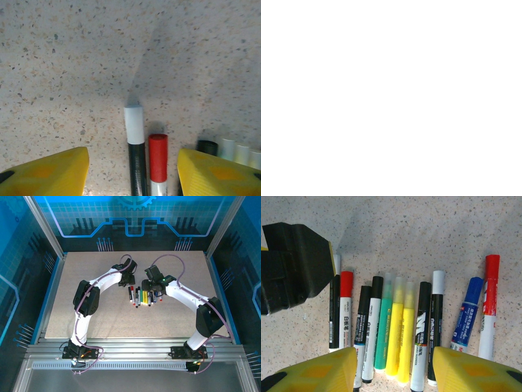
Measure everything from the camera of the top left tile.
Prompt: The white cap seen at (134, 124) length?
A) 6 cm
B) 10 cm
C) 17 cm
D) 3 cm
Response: D) 3 cm

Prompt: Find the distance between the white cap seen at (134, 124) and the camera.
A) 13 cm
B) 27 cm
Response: A) 13 cm

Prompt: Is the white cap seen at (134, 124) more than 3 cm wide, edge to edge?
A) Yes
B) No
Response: B) No

